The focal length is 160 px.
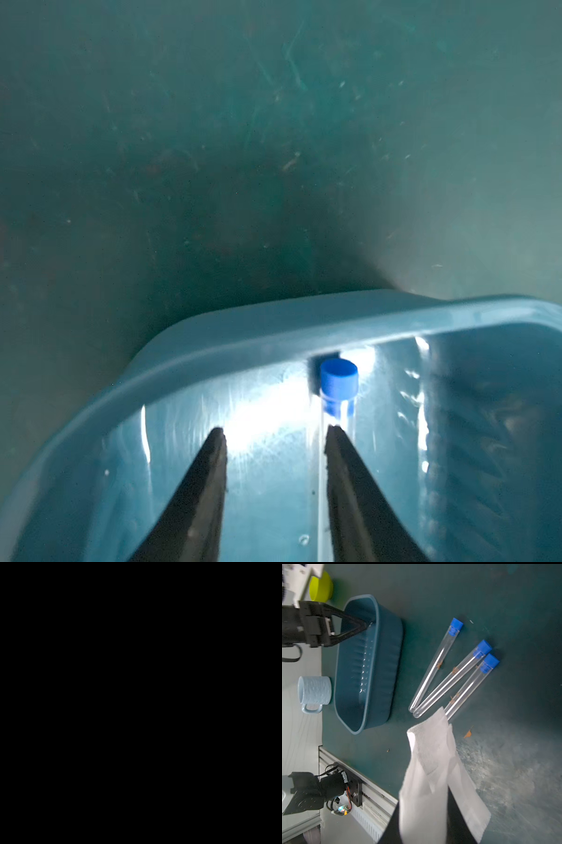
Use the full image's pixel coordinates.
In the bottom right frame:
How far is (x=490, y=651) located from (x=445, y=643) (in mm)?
73

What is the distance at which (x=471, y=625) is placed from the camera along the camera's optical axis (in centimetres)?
21.2

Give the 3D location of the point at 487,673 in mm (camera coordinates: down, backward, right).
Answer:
(-36, -198, 83)

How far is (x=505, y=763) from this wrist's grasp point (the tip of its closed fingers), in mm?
133

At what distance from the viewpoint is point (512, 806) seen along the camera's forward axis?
0.595 feet

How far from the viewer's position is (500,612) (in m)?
0.187

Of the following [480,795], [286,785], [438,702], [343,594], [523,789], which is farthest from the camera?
[343,594]

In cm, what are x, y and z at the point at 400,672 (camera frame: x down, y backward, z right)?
(-6.0, -31.5, -4.3)

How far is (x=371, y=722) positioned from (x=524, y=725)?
0.808 feet

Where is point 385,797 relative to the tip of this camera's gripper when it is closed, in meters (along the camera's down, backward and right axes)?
(0.146, -0.259, -0.082)

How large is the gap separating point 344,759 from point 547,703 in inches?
21.38

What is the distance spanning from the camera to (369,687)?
27.1 cm

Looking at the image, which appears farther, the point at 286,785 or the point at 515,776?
the point at 286,785

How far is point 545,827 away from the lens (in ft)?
0.530

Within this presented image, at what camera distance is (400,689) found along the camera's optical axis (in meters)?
0.315

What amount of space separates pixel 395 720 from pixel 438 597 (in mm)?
223

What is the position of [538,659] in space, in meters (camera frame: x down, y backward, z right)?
(-0.044, -0.163, 0.122)

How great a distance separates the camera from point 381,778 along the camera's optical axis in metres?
0.366

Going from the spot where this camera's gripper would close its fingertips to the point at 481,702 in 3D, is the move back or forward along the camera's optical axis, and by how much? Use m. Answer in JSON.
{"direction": "forward", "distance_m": 0.108}

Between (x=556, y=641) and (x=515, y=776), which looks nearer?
(x=556, y=641)

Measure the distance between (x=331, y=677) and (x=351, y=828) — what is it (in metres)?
0.474

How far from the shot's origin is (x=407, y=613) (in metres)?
0.298

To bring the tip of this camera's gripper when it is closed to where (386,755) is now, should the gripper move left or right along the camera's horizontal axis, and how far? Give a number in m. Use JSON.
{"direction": "left", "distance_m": 0.080}

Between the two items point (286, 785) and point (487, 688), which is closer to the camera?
point (487, 688)

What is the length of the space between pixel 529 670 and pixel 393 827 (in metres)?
0.183

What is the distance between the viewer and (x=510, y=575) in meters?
0.179

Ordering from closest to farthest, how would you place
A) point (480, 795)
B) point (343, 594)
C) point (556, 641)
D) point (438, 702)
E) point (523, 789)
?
1. point (556, 641)
2. point (523, 789)
3. point (480, 795)
4. point (438, 702)
5. point (343, 594)
